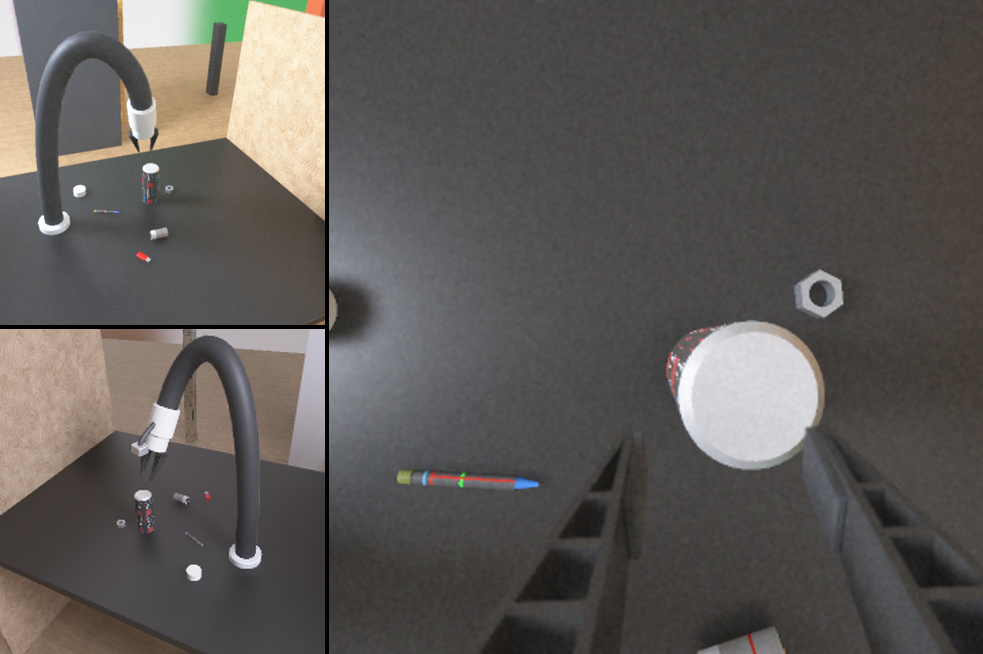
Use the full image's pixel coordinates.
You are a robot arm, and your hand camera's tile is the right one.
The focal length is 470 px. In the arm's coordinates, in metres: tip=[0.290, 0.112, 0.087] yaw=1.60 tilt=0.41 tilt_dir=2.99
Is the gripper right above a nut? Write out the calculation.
Nut: pixel (830, 295)
Spot straight below the gripper: (694, 406)
Offset right in the image ~ 0.100 m
Offset up in the image ~ 0.047 m
Image right, in the arm's axes = (cos(yaw), sin(yaw)) = (cos(1.60), sin(1.60)) = (-0.029, 1.000)
Image up, in the arm's axes = (-sin(yaw), cos(yaw)) = (-1.000, -0.029)
Move = offset right * image right + offset up * image up = 0.100 * (-0.029, 1.000) + 0.047 * (-1.000, -0.029) = (-0.050, 0.099) m
Target = tip + move = (0.290, 0.112) + (-0.050, 0.099) = (0.240, 0.211) m
Distance to move = sqrt((-0.050)**2 + 0.099**2) = 0.111 m
Lined up (within 0.02 m)? 0.111 >= 0.02, so no
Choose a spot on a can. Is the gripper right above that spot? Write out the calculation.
Can: pixel (747, 392)
Spot straight below the gripper: (694, 406)
Offset right in the image ~ 0.018 m
Offset up in the image ~ 0.003 m
Image right, in the arm's axes = (cos(yaw), sin(yaw)) = (cos(1.60), sin(1.60)) = (-0.029, 1.000)
Image up, in the arm's axes = (-sin(yaw), cos(yaw)) = (-1.000, -0.029)
Move = offset right * image right + offset up * image up = 0.018 * (-0.029, 1.000) + 0.003 * (-1.000, -0.029) = (-0.004, 0.018) m
Target = tip + move = (0.290, 0.112) + (-0.004, 0.018) = (0.286, 0.130) m
Distance to move = sqrt((-0.004)**2 + 0.018**2) = 0.018 m
Lined up (within 0.02 m)? 0.018 < 0.02, so yes
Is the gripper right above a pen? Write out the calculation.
Pen: pixel (464, 479)
Spot straight below the gripper: (694, 406)
Offset right in the image ~ -0.127 m
Offset up in the image ~ -0.056 m
Image right, in the arm's axes = (cos(yaw), sin(yaw)) = (cos(1.60), sin(1.60)) = (-0.029, 1.000)
Image up, in the arm's axes = (-sin(yaw), cos(yaw)) = (-1.000, -0.029)
Move = offset right * image right + offset up * image up = -0.127 * (-0.029, 1.000) + (-0.056) * (-1.000, -0.029) = (0.060, -0.125) m
Target = tip + move = (0.290, 0.112) + (0.060, -0.125) = (0.350, -0.013) m
Distance to move = sqrt(0.060**2 + (-0.125)**2) = 0.139 m
Lined up (within 0.02 m)? 0.139 >= 0.02, so no
